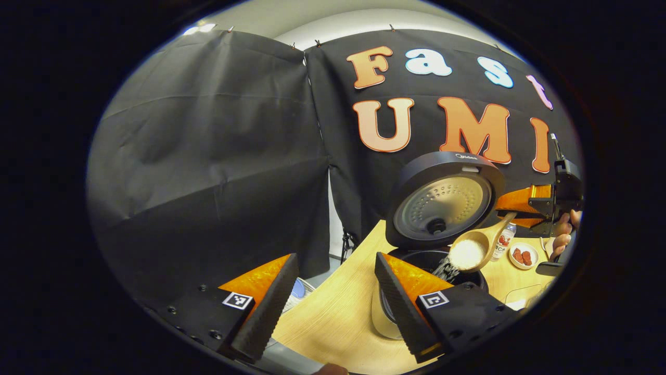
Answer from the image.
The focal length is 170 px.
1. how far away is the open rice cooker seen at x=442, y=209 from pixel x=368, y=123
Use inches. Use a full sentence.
The open rice cooker seen at x=442, y=209 lies at a distance from pixel x=368, y=123 of about 30.0 in.
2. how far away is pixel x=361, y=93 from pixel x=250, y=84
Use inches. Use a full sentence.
Pixel x=361, y=93 lies at a distance from pixel x=250, y=84 of about 24.4 in.
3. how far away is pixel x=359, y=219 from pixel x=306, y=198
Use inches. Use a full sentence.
Pixel x=359, y=219 lies at a distance from pixel x=306, y=198 of about 18.9 in.
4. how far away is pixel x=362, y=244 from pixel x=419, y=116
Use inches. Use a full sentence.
Pixel x=362, y=244 lies at a distance from pixel x=419, y=116 of about 28.7 in.
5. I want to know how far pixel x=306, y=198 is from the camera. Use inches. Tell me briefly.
Along the camera's viewing axis, pixel x=306, y=198 is 38.2 in out.
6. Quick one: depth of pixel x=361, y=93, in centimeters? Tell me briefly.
The z-distance from the camera to pixel x=361, y=93 is 82.0 cm.
